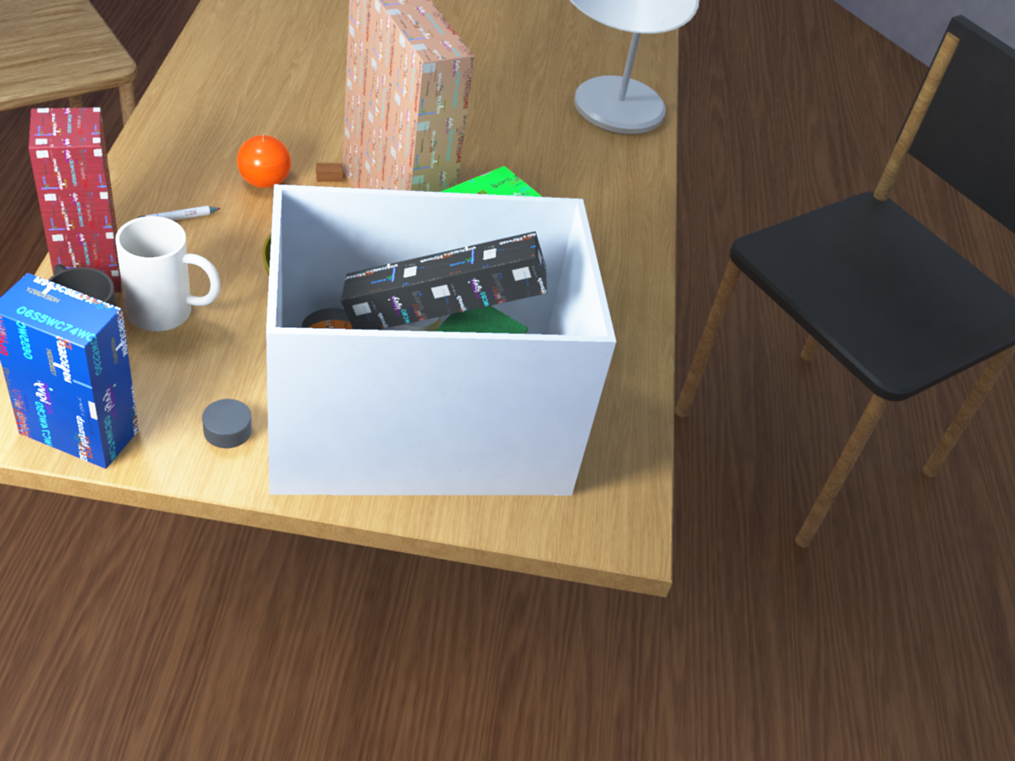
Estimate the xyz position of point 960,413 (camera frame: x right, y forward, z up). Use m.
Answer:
(0.906, 2.317, -0.067)

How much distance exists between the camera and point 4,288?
245.2cm

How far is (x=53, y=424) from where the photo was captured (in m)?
1.10

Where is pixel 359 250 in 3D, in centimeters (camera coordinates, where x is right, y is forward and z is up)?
(-14.8, 116.0, 13.0)

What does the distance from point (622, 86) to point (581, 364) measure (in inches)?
28.92

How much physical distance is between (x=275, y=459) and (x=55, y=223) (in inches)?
14.17

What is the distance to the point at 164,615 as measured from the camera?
6.491ft

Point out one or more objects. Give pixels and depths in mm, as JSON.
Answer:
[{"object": "block", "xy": [329, 172], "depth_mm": 1455}, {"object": "box", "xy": [445, 282], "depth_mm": 1075}]

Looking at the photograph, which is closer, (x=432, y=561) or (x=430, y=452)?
(x=430, y=452)

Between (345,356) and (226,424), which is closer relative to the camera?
(345,356)

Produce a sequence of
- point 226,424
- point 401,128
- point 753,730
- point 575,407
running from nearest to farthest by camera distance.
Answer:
point 575,407, point 226,424, point 401,128, point 753,730

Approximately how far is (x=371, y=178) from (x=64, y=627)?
103.1 cm

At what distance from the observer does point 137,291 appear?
3.966 feet

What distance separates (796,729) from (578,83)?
114.7 cm

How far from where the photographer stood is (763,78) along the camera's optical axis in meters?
3.48

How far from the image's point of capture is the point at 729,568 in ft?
7.25

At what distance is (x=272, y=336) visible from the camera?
96.8 cm

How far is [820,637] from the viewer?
2.13m
